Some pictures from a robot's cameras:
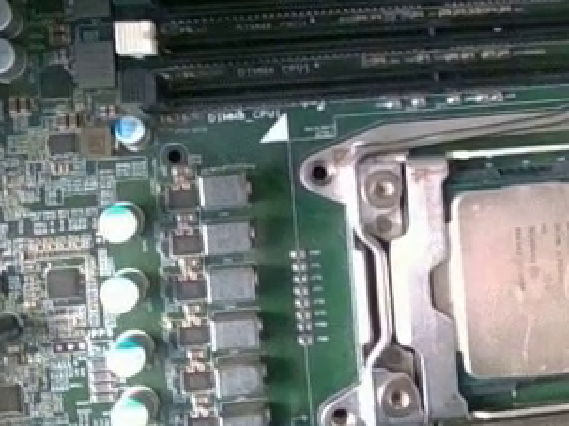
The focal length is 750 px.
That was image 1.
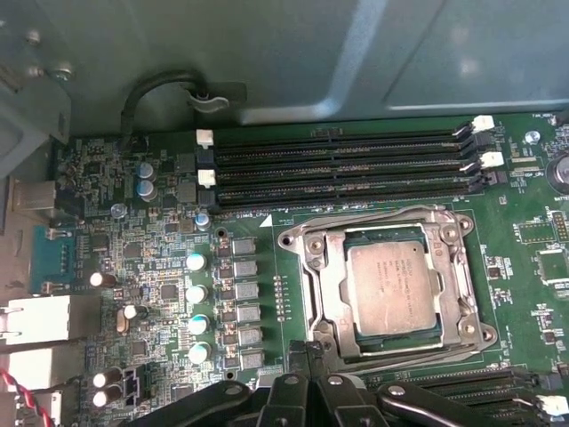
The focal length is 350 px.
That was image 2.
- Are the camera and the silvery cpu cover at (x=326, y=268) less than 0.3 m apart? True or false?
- True.
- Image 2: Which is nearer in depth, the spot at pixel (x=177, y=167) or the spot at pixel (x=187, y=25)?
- The spot at pixel (x=187, y=25), it seems.
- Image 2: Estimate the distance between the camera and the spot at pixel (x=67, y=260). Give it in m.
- About 0.163 m.
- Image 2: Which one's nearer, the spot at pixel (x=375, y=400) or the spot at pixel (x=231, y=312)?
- Should be the spot at pixel (x=375, y=400).
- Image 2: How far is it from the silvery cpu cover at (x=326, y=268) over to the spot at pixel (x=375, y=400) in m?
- It comes to 0.072 m.
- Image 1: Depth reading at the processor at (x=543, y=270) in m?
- Roughly 0.161 m from the viewpoint.
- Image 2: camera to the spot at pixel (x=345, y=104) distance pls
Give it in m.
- About 0.182 m from the camera.
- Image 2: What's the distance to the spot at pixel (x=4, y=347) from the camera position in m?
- The depth is 0.130 m.
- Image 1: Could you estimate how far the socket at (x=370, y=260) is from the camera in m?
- Looks like 0.164 m.
